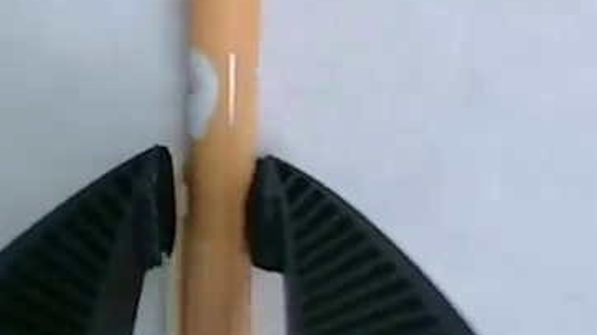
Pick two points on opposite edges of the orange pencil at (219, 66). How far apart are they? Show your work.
Actual span ≈ 1.3 cm
Endpoints: (190, 66), (258, 68)
Span in the image = sqrt((258 - 190)^2 + (68 - 66)^2) = 68 px
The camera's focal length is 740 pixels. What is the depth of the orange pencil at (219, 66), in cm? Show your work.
Depth = focal length * actual span / span in the image = 740 * 1.3 / 68 = 14.1 cm
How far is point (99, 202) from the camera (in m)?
0.118
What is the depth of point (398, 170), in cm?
15.6
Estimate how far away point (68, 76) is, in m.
0.148
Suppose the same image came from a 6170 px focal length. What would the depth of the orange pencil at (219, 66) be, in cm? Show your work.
Depth = focal length * actual span / span in the image = 6170 * 1.3 / 68 = 118.0 cm
